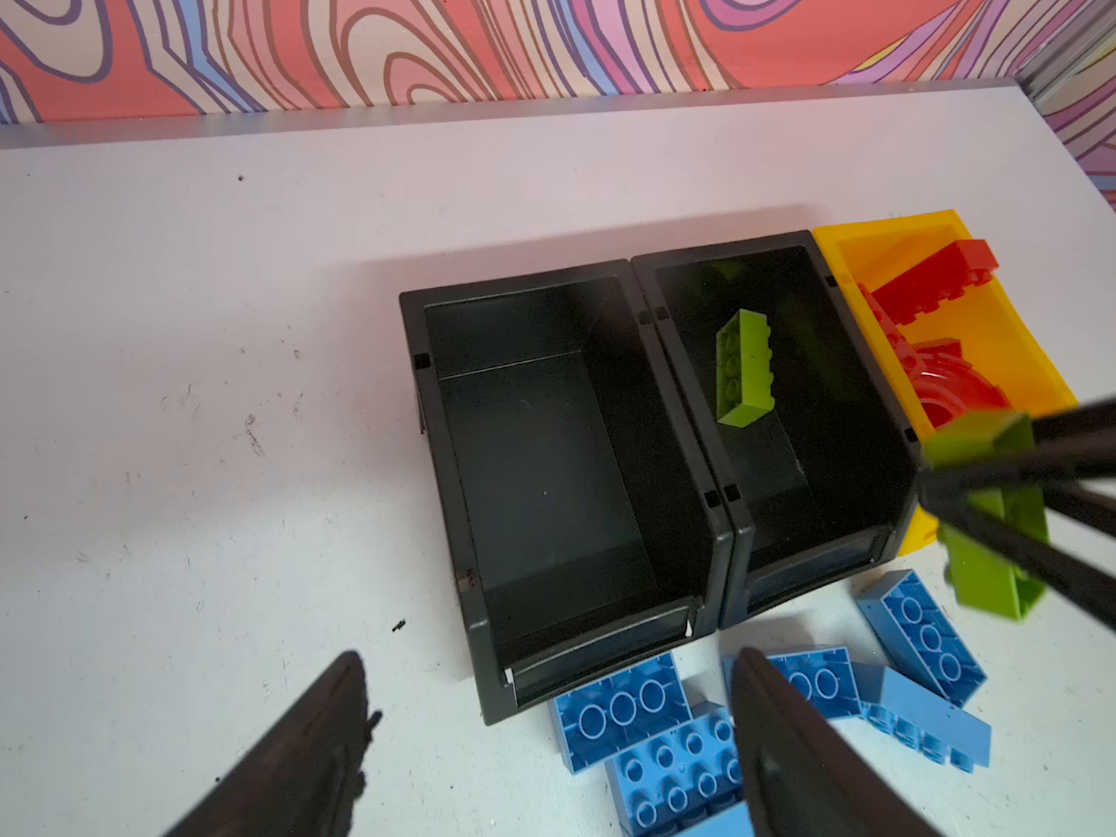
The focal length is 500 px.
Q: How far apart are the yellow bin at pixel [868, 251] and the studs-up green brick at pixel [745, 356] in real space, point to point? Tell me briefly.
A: Best guess: 10.3cm.
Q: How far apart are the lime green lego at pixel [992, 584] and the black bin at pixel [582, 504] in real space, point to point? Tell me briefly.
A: Best guess: 17.9cm.
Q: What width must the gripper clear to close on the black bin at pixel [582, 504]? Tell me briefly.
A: Best guess: 11.8cm.
